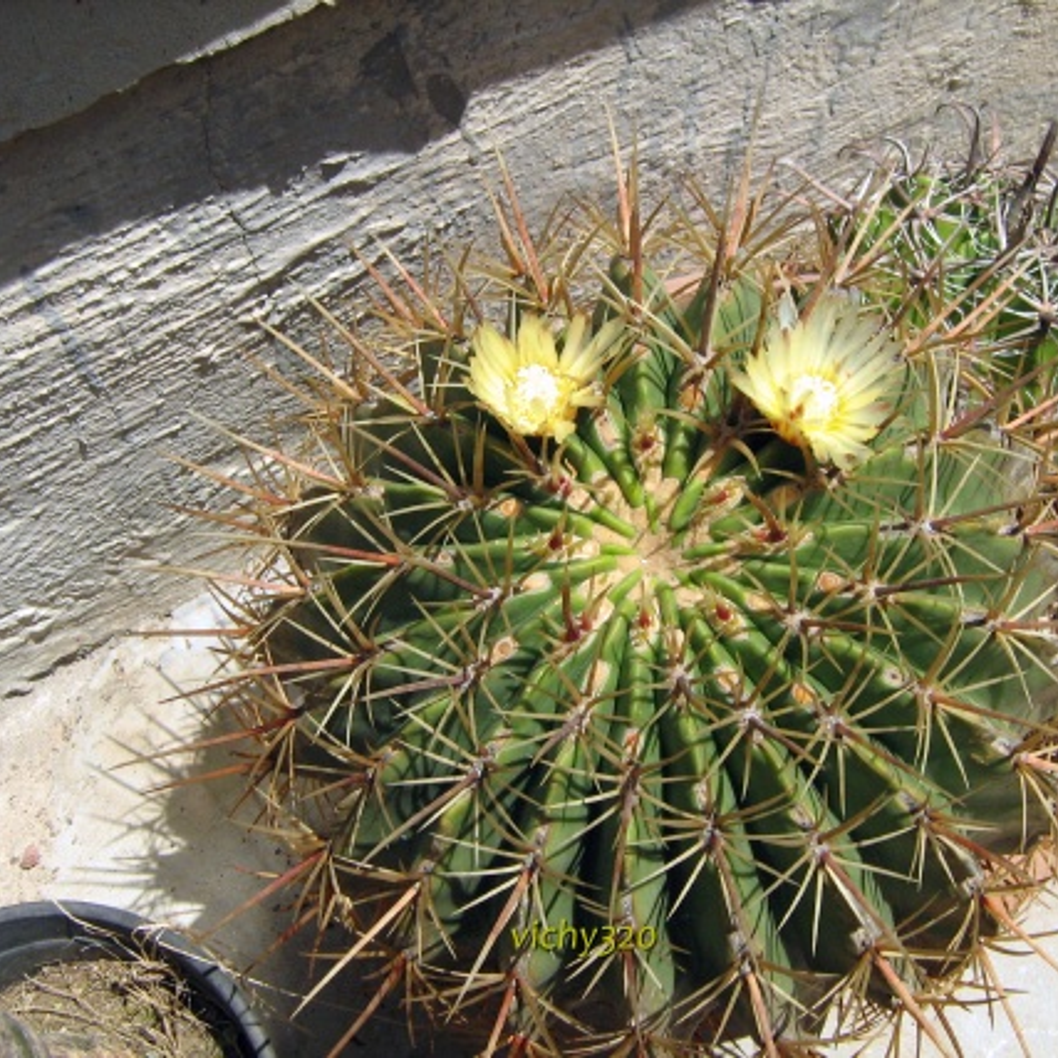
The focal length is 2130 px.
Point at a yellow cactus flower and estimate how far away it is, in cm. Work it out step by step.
Location: (823, 380)
Edges: (813, 306), (843, 469)
Size in the image = sqrt((843 - 813)^2 + (469 - 306)^2) = 166 px
Actual size: about 5.6 cm
Distance = focal length * actual size / size in the image = 2130 * 5.6 / 166 = 71.9 cm
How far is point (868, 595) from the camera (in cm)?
69.0
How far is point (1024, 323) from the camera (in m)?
0.837
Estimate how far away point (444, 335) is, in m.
0.757
